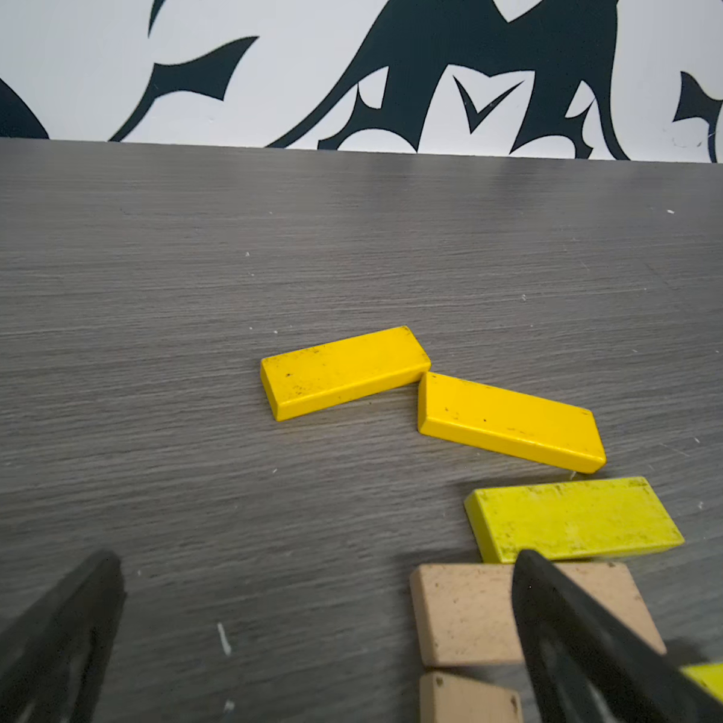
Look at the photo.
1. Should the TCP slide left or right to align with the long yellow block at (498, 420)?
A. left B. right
B
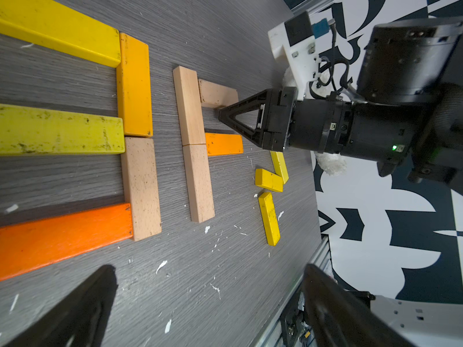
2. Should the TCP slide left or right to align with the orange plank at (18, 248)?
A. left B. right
A
